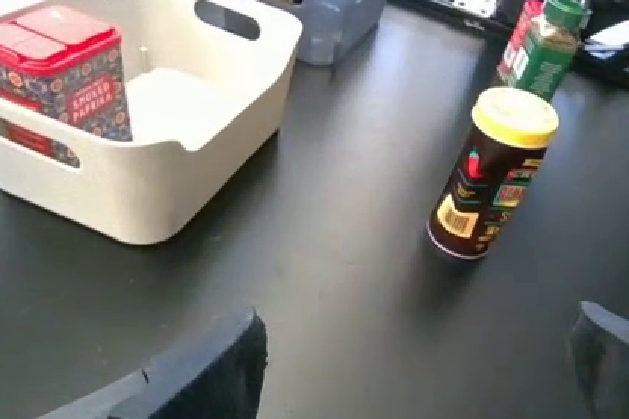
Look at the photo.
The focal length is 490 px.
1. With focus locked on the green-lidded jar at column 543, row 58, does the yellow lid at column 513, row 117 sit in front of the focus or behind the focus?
in front of the focus
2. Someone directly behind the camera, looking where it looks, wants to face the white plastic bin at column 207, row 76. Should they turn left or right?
left
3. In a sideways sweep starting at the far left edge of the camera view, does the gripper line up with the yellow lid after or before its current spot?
after
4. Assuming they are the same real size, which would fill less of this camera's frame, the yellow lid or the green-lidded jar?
the green-lidded jar
